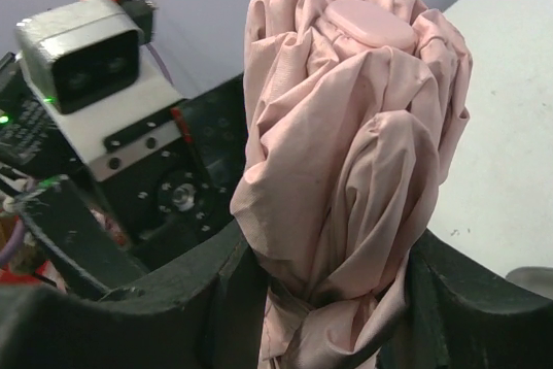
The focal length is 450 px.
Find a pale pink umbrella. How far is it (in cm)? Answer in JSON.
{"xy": [356, 79], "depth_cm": 9.0}
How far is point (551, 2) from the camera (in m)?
0.58
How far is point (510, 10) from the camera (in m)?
0.63
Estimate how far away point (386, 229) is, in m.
0.09
